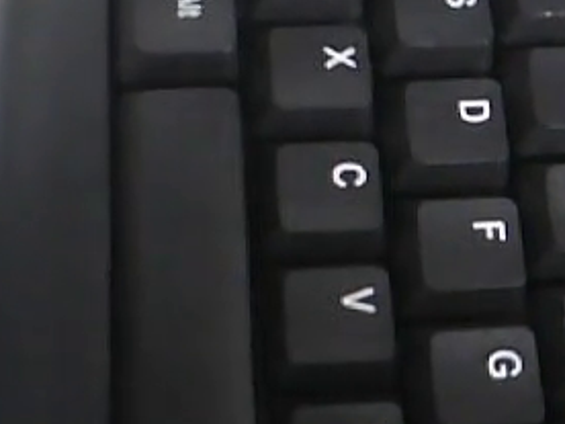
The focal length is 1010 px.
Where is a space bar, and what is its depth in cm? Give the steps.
Position in the image: (185, 394)
Opposite edges: (116, 391), (253, 389)
Size in the image = √((253 - 116)² + (391 - 389)²) = 137 px
Actual size ≈ 1.8 cm
Depth = focal length · actual size / size in the image = 1010 · 1.8 / 137 = 13.3 cm
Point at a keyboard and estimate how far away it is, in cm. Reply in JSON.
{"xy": [508, 187], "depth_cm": 14.5}
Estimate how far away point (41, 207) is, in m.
0.140
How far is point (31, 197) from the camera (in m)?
0.140
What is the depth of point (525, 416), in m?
0.131
